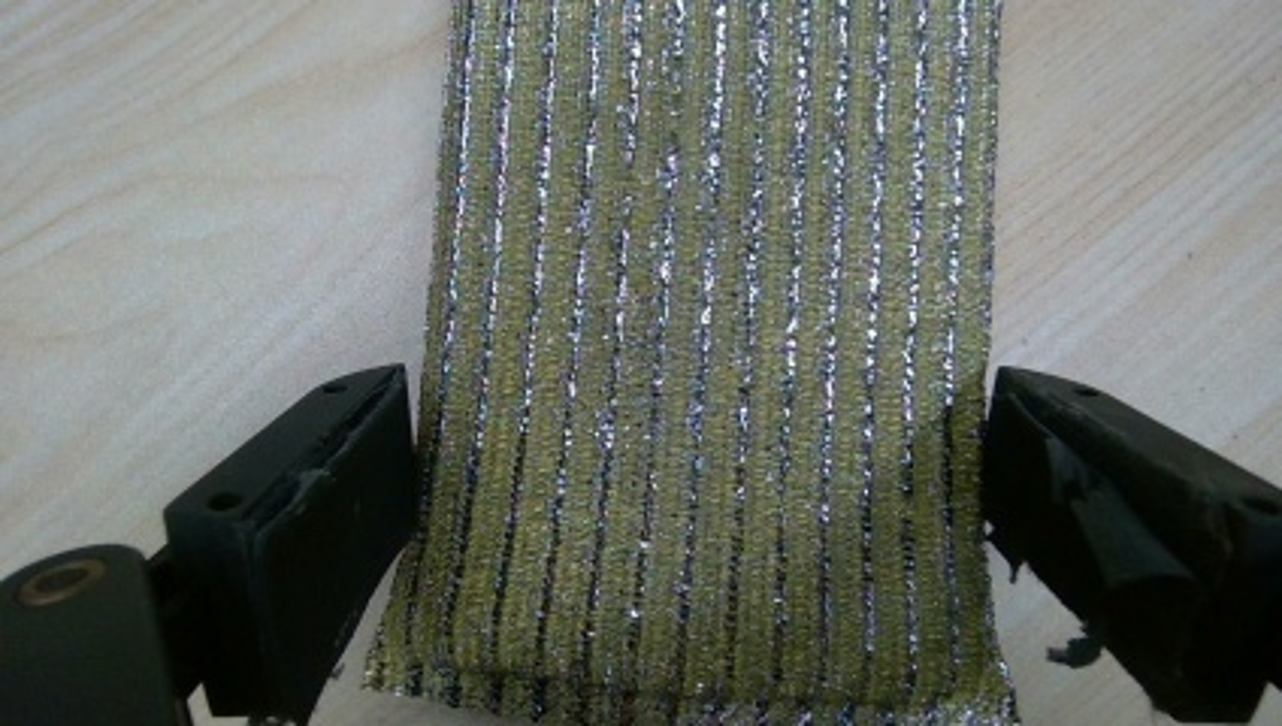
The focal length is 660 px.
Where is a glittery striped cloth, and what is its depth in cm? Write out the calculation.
Pixel: (696, 552)
Edge pixels: (427, 361), (984, 361)
Span in the image = 984 - 427 = 557 px
True span ≈ 7.6 cm
Distance from the camera = focal length × true span / span in the image = 660 × 7.6 / 557 = 9.0 cm
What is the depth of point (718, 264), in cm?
9.1
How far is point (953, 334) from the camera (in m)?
0.089
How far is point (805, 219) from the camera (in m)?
0.091
